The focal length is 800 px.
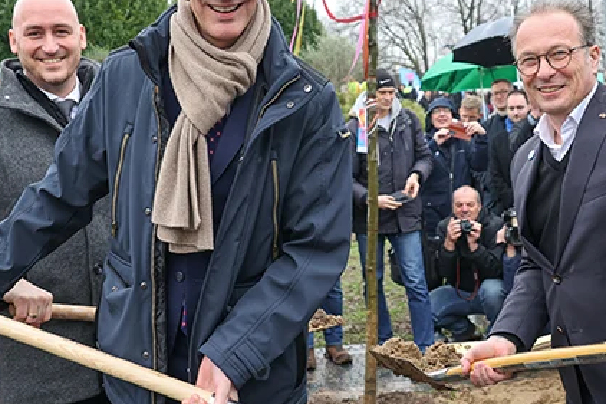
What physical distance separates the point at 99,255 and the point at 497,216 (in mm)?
4663

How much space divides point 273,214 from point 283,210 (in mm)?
52

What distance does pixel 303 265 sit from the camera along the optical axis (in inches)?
83.9

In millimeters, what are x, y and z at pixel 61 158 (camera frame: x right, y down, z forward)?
(-705, -127, 2348)

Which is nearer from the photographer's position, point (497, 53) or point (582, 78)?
point (582, 78)

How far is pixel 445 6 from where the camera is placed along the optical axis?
5288 cm

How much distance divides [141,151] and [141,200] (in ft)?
0.45

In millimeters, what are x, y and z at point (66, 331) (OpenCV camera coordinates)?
(-809, 441, 2782)

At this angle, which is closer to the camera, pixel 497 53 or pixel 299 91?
pixel 299 91

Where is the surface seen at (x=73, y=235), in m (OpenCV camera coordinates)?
(-0.78, 0.11, 2.74)

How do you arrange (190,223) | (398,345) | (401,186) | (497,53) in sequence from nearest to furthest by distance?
(190,223) < (398,345) < (401,186) < (497,53)

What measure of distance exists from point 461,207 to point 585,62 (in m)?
4.27

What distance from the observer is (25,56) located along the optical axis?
2.94m

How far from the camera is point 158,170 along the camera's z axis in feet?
7.00

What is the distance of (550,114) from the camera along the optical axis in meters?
2.45

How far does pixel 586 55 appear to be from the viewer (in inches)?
96.5

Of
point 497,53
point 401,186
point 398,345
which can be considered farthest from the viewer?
point 497,53

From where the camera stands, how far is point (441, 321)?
6922mm

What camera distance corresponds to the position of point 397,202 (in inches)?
252

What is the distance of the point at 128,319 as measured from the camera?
7.22ft

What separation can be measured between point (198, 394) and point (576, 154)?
127cm

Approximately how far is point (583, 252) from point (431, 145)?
5.66 meters

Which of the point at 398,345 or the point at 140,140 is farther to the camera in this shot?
the point at 398,345
